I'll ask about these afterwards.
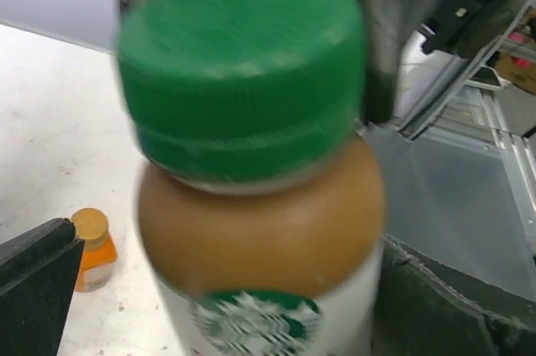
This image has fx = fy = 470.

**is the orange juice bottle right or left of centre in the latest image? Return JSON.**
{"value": "left"}

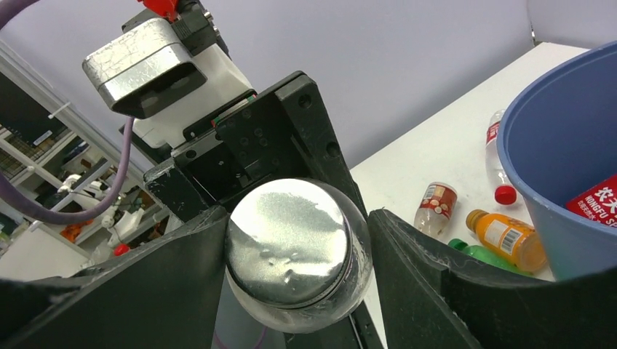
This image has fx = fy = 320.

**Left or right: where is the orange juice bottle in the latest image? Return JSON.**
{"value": "right"}

